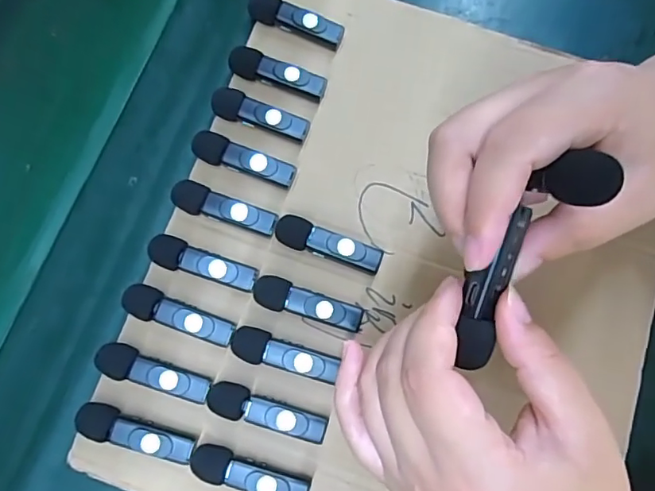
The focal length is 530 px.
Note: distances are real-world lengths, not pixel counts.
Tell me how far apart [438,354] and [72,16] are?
37.9cm

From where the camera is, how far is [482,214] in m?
0.183

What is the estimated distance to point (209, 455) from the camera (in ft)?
0.945

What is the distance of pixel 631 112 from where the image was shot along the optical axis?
0.604 feet

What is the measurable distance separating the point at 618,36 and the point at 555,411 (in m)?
0.295

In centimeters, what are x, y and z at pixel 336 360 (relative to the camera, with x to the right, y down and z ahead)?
(0.5, 6.5, 30.1)

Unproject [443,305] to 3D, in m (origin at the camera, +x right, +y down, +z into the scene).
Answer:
(0.043, 0.022, 0.195)

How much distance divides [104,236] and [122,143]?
0.208ft

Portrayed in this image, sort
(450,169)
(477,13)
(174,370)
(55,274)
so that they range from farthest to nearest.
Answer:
(477,13), (55,274), (174,370), (450,169)

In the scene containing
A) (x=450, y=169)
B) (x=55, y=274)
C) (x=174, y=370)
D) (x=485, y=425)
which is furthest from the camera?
(x=55, y=274)

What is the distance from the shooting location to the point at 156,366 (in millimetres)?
295

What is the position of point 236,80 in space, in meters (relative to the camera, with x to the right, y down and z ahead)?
(-0.060, -0.108, 0.348)

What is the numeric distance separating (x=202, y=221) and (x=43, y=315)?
4.30 inches

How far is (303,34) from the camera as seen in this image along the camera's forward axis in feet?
1.155

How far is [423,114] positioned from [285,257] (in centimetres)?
13.1

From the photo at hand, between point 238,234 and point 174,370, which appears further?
point 238,234

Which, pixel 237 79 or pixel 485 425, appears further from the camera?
pixel 237 79

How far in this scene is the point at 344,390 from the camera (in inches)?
9.10

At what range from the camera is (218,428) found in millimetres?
301

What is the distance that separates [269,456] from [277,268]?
0.108 meters

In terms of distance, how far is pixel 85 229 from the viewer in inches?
13.06

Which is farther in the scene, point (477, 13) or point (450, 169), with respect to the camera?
point (477, 13)

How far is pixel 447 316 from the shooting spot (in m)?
0.192
